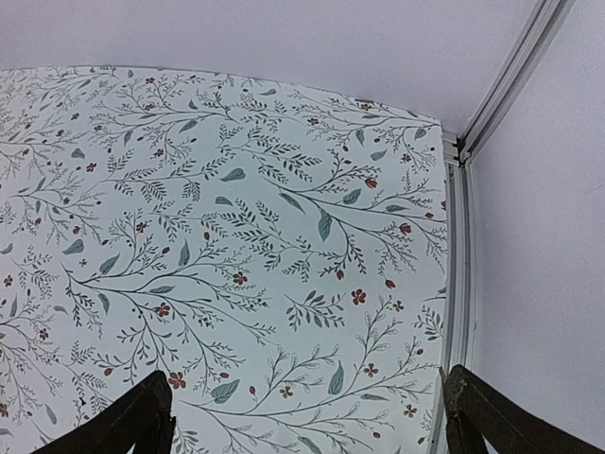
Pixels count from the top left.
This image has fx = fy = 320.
Q1. Guess how far point x=57, y=41 is from the lens. (Unit: cm) Return JSON.
A1. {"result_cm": 44.9}

Q2. distance from camera to point x=410, y=110? (Unit: cm) Return JSON.
A2. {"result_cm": 47.7}

Q3. 16 centimetres — is point x=37, y=317 closer than that to the camera? Return JSON.
A3. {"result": false}

